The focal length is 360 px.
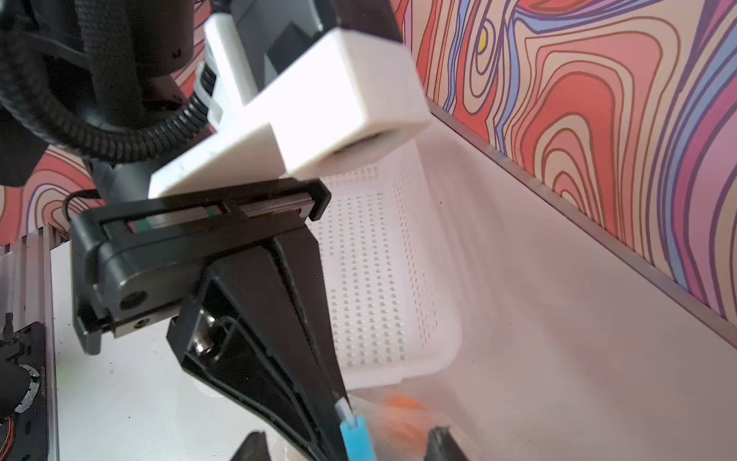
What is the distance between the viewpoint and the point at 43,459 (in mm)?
395

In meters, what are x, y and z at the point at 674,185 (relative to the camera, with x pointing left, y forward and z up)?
(-0.344, 0.431, 0.046)

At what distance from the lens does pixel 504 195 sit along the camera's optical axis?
1.840ft

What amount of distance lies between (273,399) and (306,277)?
4.8 centimetres

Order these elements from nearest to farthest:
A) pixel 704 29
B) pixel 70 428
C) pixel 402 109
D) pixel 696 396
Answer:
1. pixel 402 109
2. pixel 704 29
3. pixel 696 396
4. pixel 70 428

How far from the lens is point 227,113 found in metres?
0.095

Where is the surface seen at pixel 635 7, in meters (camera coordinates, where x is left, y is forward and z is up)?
(-0.271, 0.394, 0.213)

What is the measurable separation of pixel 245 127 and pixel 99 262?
5.8 centimetres

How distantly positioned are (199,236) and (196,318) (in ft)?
0.104

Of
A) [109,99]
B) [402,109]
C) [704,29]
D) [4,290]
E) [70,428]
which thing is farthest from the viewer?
[4,290]

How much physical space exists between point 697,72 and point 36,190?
0.927 metres

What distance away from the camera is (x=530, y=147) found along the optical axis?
22.78 inches

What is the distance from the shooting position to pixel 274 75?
8.5cm

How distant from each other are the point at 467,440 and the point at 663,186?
13.92 inches

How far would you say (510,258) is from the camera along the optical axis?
0.497 meters

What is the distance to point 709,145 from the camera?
38.9cm

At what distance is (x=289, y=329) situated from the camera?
0.121m

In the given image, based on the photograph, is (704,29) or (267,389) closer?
(267,389)

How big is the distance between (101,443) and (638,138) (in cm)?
71.7

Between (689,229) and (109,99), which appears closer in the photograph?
(109,99)

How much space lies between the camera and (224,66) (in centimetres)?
9.1

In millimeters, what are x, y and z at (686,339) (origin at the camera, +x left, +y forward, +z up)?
(-350, 417, -114)
